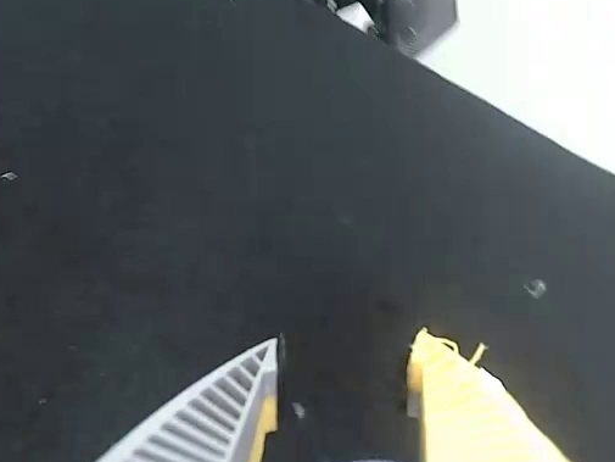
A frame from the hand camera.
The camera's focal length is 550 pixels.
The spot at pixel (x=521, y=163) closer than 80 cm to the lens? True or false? true
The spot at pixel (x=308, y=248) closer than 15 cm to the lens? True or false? false
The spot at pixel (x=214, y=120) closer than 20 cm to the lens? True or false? false
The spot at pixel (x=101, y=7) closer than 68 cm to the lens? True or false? true
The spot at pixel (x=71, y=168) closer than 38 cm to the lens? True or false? true
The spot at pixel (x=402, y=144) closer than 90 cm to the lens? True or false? true
